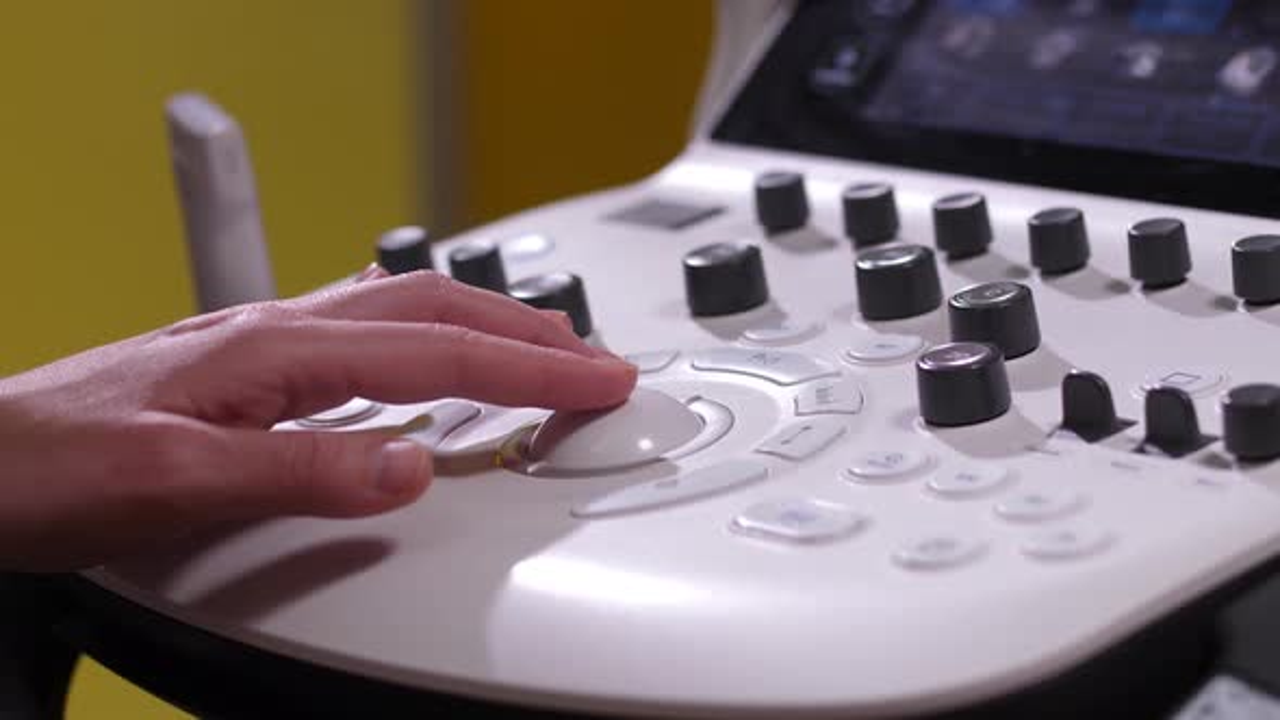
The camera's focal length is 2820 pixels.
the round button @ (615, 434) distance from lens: 761 millimetres.
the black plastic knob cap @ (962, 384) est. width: 24 millimetres.
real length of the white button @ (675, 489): 51 millimetres.
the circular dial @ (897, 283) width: 23 millimetres.
